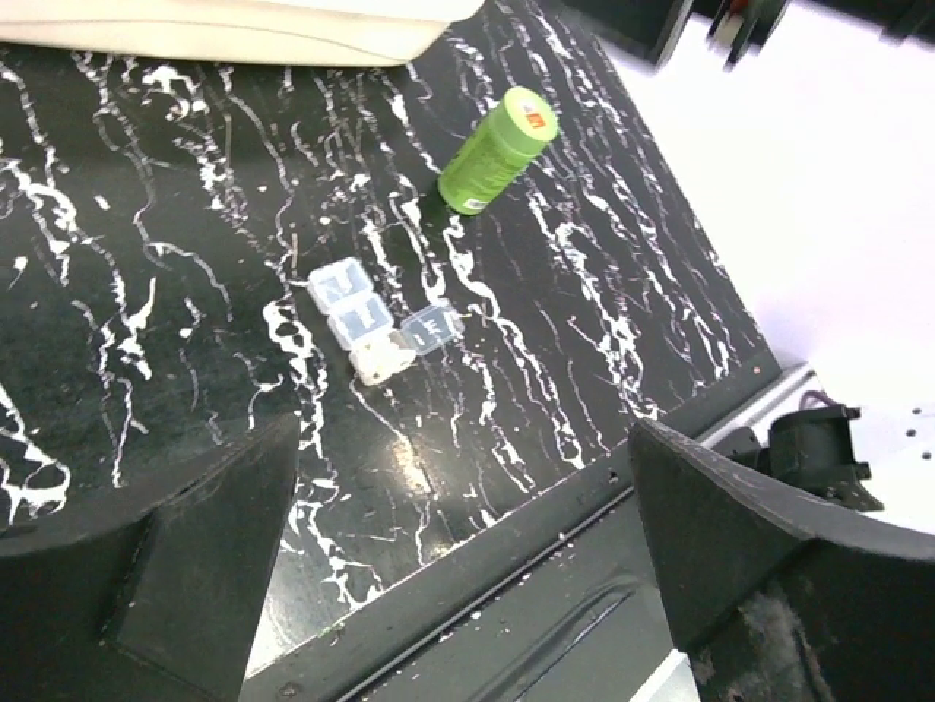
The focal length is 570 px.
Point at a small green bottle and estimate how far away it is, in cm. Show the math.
Pixel: (514, 132)
Opposite edges: (445, 200), (544, 101)
Size in the image = sqrt((544 - 445)^2 + (200 - 101)^2) = 140 px
Physical size ≈ 11.3 cm
Depth = focal length * physical size / size in the image = 570 * 11.3 / 140 = 46.0 cm
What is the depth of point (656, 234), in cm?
66.2
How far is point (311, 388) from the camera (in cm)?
37.5
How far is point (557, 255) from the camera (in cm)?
55.4
